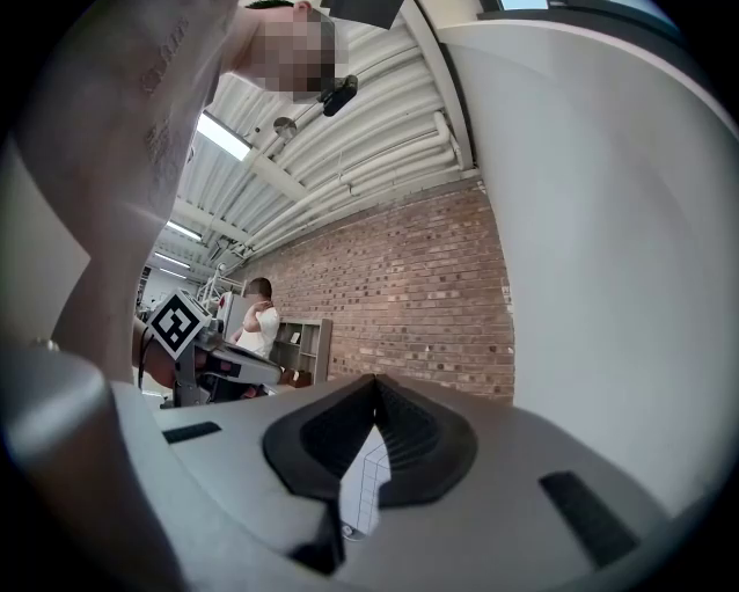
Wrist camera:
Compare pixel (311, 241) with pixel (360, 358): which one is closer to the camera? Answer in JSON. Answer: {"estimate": "pixel (360, 358)"}
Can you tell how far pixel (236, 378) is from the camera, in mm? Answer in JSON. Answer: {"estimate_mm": 200}
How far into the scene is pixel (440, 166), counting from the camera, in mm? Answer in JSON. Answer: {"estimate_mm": 1184}
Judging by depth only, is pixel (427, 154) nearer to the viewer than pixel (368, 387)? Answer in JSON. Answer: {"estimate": false}
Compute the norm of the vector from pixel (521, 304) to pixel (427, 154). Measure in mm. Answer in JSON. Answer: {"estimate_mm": 1323}
